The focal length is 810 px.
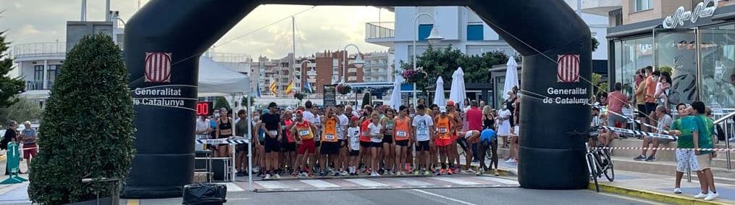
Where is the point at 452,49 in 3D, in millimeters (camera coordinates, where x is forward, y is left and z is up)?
(53844, -5686, 3518)

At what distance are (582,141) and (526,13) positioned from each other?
2769 mm

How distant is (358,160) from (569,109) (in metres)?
5.97

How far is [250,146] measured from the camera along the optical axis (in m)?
16.7

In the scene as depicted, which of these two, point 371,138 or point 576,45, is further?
point 371,138

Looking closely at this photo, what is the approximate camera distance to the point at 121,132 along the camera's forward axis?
29.8 feet

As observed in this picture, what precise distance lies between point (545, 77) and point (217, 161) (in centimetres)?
758

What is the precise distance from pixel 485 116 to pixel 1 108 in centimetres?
2957

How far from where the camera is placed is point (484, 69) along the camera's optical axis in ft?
168

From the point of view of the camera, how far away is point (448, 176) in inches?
756

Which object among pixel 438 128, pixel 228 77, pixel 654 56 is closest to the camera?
pixel 228 77

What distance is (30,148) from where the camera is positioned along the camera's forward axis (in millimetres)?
23609

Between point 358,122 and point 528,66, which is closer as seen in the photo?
point 528,66

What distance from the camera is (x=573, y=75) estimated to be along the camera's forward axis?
1531cm

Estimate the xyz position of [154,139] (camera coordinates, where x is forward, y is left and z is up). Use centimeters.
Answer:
(1384, 364, -63)

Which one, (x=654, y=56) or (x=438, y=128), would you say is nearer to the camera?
(x=438, y=128)

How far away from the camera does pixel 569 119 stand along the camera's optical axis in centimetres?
1531

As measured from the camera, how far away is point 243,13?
14.4 m

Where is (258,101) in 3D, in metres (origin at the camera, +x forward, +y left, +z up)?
(73.31, 9.91, 0.07)

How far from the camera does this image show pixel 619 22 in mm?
46281

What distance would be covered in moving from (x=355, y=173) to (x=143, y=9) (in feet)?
24.5

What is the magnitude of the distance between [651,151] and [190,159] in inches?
414

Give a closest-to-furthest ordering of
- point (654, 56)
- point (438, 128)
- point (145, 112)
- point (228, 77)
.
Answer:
1. point (145, 112)
2. point (228, 77)
3. point (438, 128)
4. point (654, 56)
